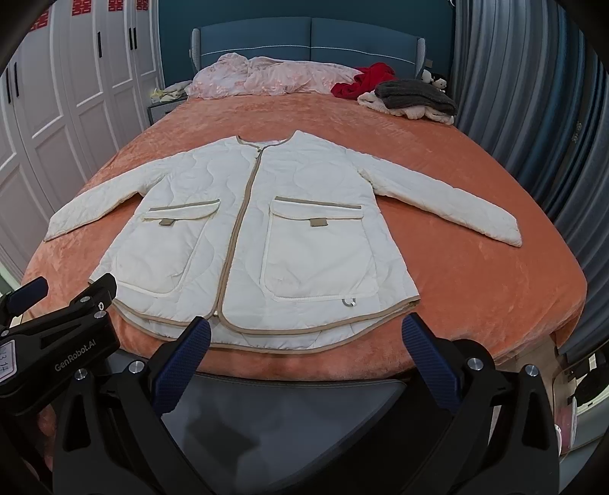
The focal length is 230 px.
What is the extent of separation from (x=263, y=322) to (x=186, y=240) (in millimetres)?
191

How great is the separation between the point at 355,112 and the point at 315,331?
1053mm

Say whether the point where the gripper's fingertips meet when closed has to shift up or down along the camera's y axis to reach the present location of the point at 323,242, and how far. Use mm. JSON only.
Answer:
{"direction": "up", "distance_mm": 44}

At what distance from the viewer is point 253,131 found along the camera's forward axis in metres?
0.737

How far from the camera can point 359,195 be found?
1.440 feet

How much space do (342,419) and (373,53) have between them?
2.136 meters

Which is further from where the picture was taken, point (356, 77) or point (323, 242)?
point (356, 77)

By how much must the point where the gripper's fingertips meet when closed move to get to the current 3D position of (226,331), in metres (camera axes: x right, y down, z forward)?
(-0.096, 0.067, 0.136)

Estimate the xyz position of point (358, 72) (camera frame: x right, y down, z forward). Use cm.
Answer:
(37.2, -118.8, 123.6)

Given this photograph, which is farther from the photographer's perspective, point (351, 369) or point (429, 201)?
point (429, 201)

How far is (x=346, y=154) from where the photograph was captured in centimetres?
54.8

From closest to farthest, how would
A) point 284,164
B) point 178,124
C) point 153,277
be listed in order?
1. point 153,277
2. point 284,164
3. point 178,124

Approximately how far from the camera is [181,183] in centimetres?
47.1

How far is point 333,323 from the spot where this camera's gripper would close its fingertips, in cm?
15.7

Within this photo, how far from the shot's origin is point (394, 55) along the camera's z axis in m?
1.318

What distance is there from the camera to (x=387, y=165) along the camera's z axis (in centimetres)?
53.5

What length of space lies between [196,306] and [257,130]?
686mm

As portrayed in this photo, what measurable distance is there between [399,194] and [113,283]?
0.484m

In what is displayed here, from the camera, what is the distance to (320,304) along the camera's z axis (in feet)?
0.934

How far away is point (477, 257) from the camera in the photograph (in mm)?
366

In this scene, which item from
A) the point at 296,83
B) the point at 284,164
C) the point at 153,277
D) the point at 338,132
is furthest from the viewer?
the point at 296,83

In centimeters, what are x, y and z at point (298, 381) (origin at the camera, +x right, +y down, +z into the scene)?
(-0.6, 17.1, 26.5)

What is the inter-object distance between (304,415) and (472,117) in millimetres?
2172

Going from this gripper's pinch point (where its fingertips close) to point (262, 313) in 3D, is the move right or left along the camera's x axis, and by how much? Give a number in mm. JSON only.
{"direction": "left", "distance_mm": 50}

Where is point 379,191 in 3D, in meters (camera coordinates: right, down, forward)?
(0.158, -0.116, 0.460)

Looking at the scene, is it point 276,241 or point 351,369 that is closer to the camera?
point 351,369

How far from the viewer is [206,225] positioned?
37.7cm
